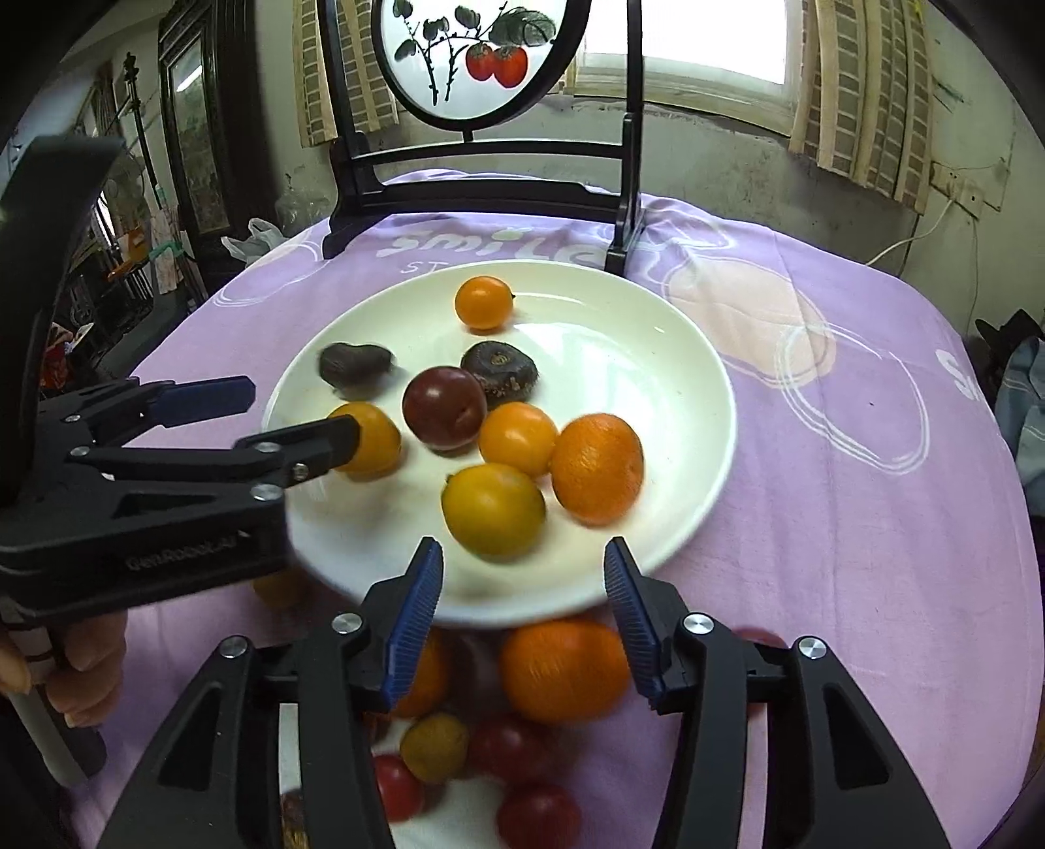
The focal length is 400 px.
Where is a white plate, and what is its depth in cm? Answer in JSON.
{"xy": [611, 346], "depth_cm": 24.8}
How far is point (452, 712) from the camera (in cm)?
12.5
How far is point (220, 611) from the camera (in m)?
0.154
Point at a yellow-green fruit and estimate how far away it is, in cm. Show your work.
Location: (495, 511)
Edges: (445, 521), (544, 500)
Apparent size = √((544 - 445)² + (521 - 500)²) = 101 px
True size ≈ 3.9 cm
Distance from the camera = focal length × true size / apparent size = 400 × 3.9 / 101 = 15.4 cm
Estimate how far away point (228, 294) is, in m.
0.357
